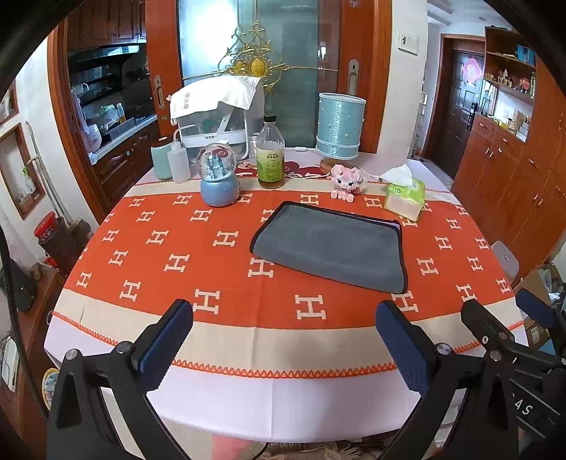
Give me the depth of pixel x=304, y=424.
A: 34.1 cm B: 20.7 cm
B
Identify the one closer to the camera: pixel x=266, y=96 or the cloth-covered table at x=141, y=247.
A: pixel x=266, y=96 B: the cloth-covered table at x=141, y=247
B
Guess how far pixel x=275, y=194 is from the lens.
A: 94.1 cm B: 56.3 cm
B
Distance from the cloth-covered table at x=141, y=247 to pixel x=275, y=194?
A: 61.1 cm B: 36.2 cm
B
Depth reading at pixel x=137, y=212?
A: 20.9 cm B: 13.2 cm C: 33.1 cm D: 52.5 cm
D
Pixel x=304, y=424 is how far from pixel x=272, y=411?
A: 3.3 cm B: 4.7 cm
B
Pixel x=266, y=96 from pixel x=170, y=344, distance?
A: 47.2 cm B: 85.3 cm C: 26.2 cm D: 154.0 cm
B
